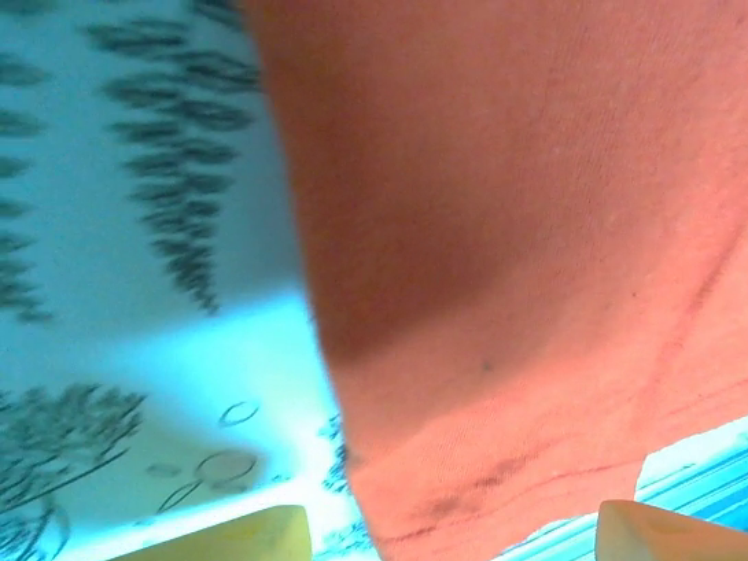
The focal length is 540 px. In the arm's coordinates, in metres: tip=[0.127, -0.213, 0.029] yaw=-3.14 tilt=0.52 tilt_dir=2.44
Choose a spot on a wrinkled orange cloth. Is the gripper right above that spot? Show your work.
Wrinkled orange cloth: pixel (586, 220)
Where the gripper would land: (419, 452)
Offset right in the image ≈ 0.029 m
Offset up in the image ≈ 0.046 m
Image right, in the arm's axes = (cos(yaw), sin(yaw)) = (cos(-3.14), sin(-3.14)) = (-1.000, -0.002)
Image up, in the arm's axes = (-sin(yaw), cos(yaw)) = (0.002, -1.000)
Move = offset right × image right + offset up × image up = 0.029 × (-1.000, -0.002) + 0.046 × (0.002, -1.000) = (-0.029, -0.046) m
New position = tip + move = (0.127, -0.213) + (-0.029, -0.046) = (0.098, -0.259) m
Length of the move = √((-0.029)² + (-0.046)²) = 0.054 m
Lined up (within 0.02 m)? 0.054 ≥ 0.02, so no
